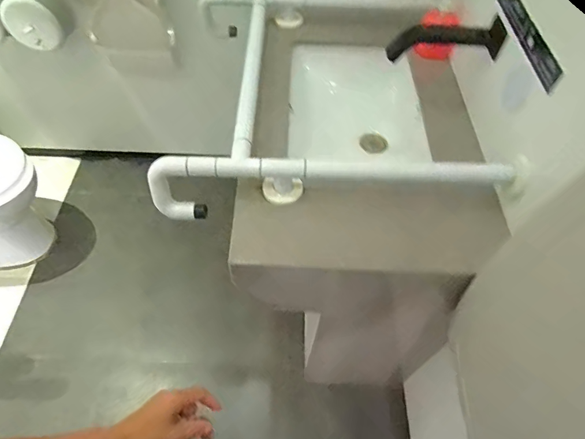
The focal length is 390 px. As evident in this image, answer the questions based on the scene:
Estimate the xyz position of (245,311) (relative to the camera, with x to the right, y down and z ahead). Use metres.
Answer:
(-0.172, 0.338, 1.432)

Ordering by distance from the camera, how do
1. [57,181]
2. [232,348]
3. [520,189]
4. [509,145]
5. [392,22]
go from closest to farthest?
[520,189], [509,145], [392,22], [232,348], [57,181]

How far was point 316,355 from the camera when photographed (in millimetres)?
1371

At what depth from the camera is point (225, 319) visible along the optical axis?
1435mm

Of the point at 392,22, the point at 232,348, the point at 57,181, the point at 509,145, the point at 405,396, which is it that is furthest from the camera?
the point at 57,181

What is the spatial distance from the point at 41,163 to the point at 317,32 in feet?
5.269

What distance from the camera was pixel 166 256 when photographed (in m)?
1.500

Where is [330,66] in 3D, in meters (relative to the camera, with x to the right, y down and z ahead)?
(0.099, -0.412, 1.066)

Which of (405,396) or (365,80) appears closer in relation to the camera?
(365,80)

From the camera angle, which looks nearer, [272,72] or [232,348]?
[272,72]

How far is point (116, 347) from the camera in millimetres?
1396

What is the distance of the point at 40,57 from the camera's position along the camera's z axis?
6.078 feet

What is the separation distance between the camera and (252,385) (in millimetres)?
1395

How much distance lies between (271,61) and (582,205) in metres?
0.857

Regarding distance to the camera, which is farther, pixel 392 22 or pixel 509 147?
pixel 392 22

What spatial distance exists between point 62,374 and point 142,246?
0.516 metres

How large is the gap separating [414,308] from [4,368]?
1.359m

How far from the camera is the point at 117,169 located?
1907 millimetres

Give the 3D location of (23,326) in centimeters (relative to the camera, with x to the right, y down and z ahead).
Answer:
(-96.8, 38.4, 138.5)

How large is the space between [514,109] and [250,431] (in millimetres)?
1256

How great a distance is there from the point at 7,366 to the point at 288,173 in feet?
4.223

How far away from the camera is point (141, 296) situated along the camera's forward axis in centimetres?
145.8

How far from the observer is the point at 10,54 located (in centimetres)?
178.7
